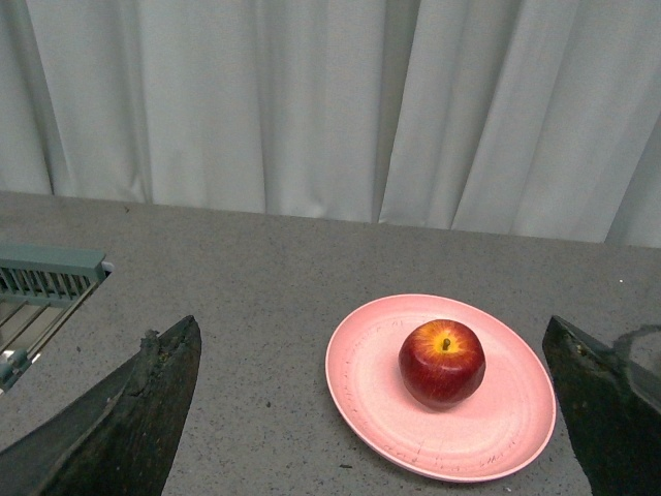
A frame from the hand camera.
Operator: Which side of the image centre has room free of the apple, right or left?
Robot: Left
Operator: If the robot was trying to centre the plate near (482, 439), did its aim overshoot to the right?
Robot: No
